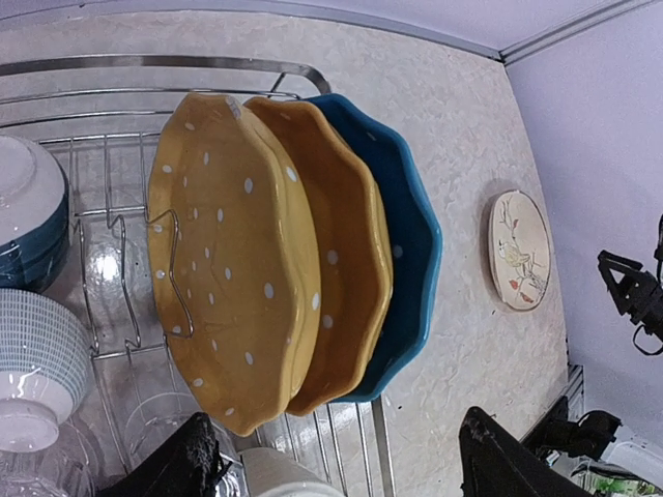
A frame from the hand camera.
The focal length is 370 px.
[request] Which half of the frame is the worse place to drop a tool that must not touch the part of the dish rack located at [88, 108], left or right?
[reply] Left.
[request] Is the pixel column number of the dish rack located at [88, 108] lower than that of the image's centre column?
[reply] Yes.
